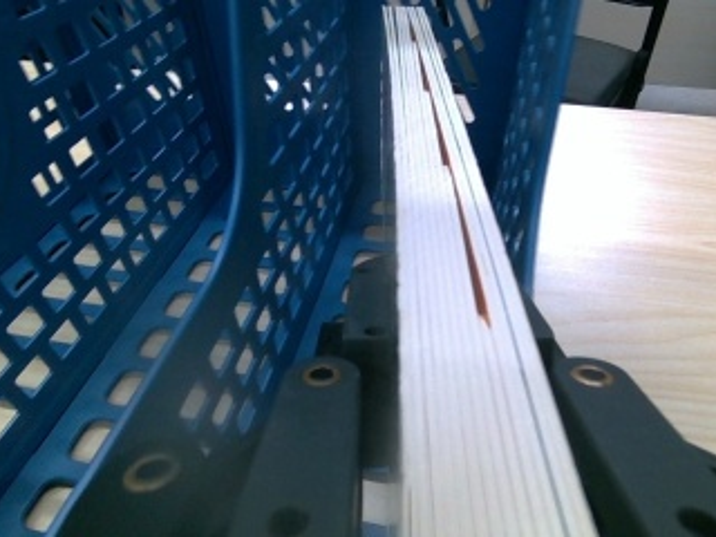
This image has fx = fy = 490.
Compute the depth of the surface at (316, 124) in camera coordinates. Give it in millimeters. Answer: Roughly 203 millimeters.
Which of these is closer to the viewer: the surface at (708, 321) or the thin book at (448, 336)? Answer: The thin book at (448, 336) is closer.
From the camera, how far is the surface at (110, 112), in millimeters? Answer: Close to 204 millimeters.
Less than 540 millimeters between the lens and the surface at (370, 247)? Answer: Yes.
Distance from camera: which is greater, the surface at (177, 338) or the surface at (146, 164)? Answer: I'd go with the surface at (146, 164).
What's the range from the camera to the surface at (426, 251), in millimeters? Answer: 85 millimeters.
